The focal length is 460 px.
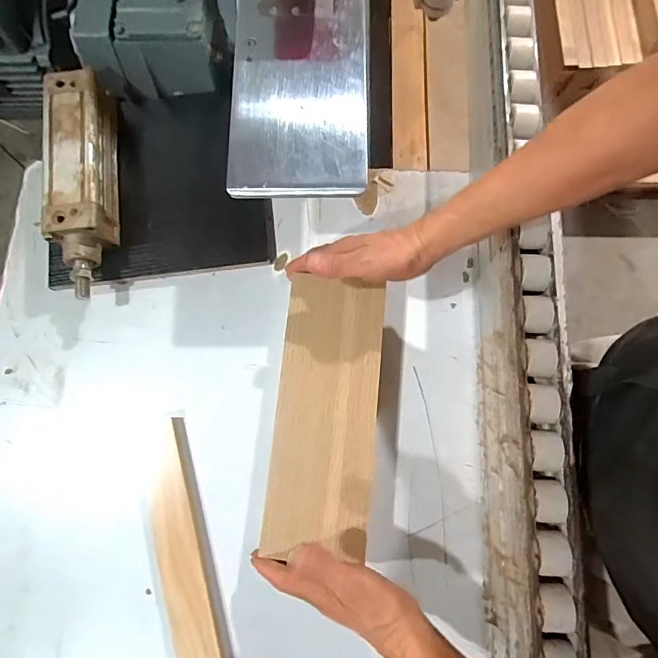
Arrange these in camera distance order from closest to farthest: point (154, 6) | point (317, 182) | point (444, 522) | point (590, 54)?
point (317, 182) < point (444, 522) < point (154, 6) < point (590, 54)

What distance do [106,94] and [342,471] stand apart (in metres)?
0.57

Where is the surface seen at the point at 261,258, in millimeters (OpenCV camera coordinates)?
(-85, -89, 572)

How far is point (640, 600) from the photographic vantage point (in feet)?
1.34

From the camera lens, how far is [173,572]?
1.605ft

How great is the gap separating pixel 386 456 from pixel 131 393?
0.31 m

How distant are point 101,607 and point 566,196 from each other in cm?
63.0

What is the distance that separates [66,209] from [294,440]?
36.4 cm

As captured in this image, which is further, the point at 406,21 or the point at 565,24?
the point at 406,21

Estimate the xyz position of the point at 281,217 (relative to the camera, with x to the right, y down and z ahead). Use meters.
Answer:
(-0.060, -0.141, 0.575)

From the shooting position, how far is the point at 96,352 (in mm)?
558

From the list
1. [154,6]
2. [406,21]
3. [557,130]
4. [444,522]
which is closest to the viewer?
[557,130]

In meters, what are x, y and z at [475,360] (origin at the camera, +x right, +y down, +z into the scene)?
(0.172, 0.037, 0.535)

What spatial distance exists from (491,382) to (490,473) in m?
0.09

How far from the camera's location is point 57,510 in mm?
522

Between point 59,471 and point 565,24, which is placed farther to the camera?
point 565,24

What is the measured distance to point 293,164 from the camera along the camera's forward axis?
45.7cm

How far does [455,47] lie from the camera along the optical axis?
1.21 metres

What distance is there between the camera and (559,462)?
1.289 feet

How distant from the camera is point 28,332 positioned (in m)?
0.56

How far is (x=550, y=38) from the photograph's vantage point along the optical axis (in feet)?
4.28

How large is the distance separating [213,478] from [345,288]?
26.6cm

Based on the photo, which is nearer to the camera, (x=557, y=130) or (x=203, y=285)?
(x=557, y=130)
